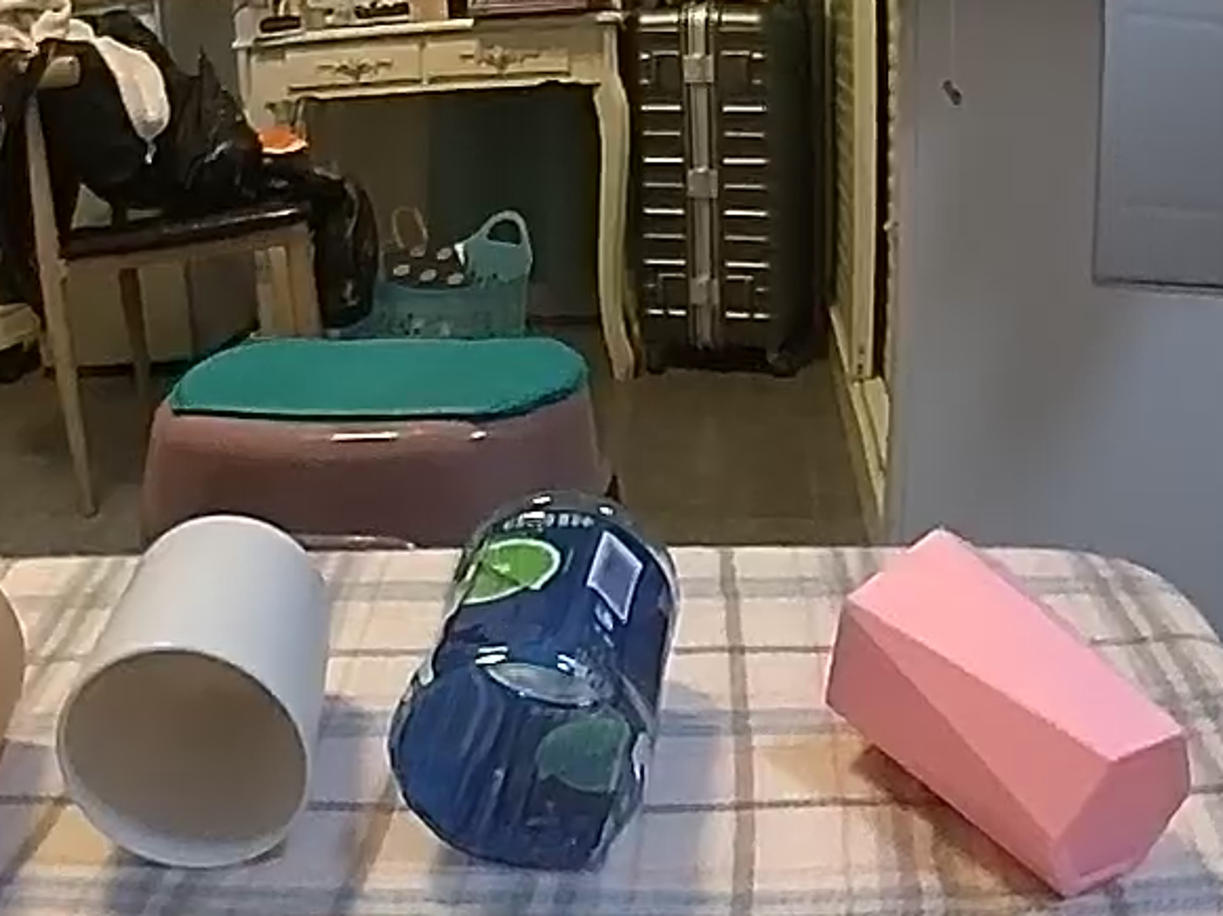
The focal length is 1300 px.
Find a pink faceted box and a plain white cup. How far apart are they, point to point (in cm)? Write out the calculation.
Pink faceted box: at (967, 676), depth ≈ 33.0 cm
Plain white cup: at (194, 695), depth ≈ 33.7 cm
Offset across the image ≈ 20.5 cm
Depth offset = 33.7 − 33.0 = 0.7 cm
Distance = √(offset across the image² + depth offset²) = √(20.5² + 0.7²) = 20.5 cm
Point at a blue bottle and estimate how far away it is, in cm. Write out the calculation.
Location: (523, 725)
Edge pixels: (427, 659), (657, 701)
Span in pixels = √((657 − 427)² + (701 − 659)²) = 234 px
True span ≈ 6.1 cm
Depth = focal length × true span ÷ span in pixels = 1300 × 6.1 ÷ 234 = 33.9 cm
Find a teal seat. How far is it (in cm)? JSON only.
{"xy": [312, 384], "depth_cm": 94.1}
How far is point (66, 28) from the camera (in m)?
1.87
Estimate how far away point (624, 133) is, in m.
2.32
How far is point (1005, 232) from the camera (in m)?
1.22
